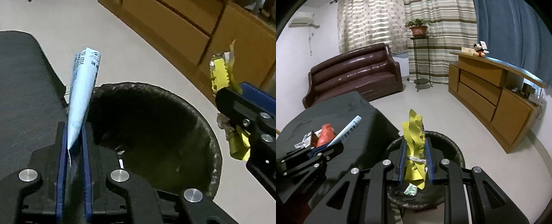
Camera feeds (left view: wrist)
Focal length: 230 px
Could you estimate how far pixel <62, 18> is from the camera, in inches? Pixel <62, 18> sits 53 inches from the camera.
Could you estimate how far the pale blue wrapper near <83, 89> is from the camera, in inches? The pale blue wrapper near <83, 89> sits 5 inches from the camera.
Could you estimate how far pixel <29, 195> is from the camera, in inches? Pixel <29, 195> sits 3 inches from the camera.
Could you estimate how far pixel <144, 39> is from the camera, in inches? Pixel <144, 39> sits 53 inches from the camera.
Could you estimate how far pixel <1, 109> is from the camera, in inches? Pixel <1, 109> sits 6 inches from the camera.
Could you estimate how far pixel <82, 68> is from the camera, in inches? Pixel <82, 68> sits 5 inches from the camera.
